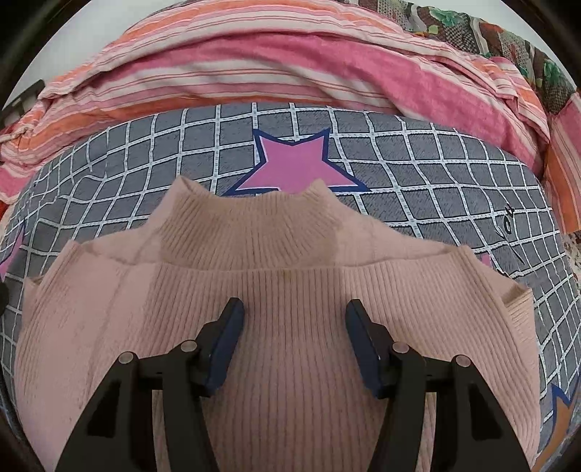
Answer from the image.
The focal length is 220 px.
**Question:** What depth would a depth sensor at the camera report for the grey checked blanket seen at (418, 163)? (in centimetres) Leave out the unit.
**Answer:** 21.2

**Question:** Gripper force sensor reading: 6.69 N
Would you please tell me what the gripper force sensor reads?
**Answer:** The gripper force sensor reads 6.69 N.

**Question:** Compare the depth of the spot at pixel (291, 304) and the spot at pixel (260, 128); which is closer to the camera?
**Answer:** spot at pixel (291, 304)

**Question:** Is the pale pink ribbed sweater seen at (291, 261) set back farther from the camera than the spot at pixel (303, 315)?
**Answer:** Yes.

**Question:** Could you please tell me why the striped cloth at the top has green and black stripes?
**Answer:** Actually, the striped cloth at the top has pink, orange and whitish stripes, rather than green and black ones.

**Question:** How far is the spot at pixel (337, 113) from me, looking through this camera? (in centimetres) Leave out the unit.
**Answer:** 22.1

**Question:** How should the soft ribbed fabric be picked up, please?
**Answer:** Pinch a fold gently and lift slowly.

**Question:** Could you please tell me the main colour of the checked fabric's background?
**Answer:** The checked fabric has a dark grey background.

